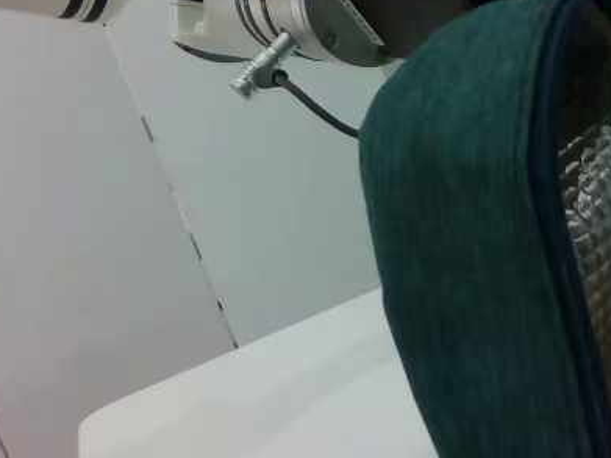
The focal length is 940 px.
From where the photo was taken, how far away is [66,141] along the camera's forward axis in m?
1.44

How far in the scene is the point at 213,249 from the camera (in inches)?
59.50

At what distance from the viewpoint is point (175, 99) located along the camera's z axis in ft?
4.74

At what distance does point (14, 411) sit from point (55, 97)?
1.536ft

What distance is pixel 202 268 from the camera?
1.49m

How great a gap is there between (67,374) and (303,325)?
2.639 feet

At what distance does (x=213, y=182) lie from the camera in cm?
148.0

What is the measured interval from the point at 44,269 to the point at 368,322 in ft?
2.84

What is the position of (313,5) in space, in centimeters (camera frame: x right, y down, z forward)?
(0.3, -8.9, 37.5)

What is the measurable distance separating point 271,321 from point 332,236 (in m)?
0.17

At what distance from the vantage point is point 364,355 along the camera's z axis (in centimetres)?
64.6

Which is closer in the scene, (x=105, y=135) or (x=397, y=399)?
(x=397, y=399)

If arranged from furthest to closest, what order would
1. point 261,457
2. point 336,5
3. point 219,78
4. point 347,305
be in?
point 219,78, point 347,305, point 261,457, point 336,5

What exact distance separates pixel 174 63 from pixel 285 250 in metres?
0.33

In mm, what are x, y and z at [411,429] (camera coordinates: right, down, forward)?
(57, 107, 505)

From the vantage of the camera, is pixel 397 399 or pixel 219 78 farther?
pixel 219 78

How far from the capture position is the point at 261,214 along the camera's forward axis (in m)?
1.49

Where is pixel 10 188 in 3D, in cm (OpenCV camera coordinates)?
(-43.0, -6.0, 143.9)

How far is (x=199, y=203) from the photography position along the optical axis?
149.3 centimetres

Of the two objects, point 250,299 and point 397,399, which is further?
point 250,299

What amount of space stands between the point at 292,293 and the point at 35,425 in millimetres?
429

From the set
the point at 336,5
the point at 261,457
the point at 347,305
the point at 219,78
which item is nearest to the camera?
the point at 336,5

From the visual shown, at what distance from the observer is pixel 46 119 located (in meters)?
1.43
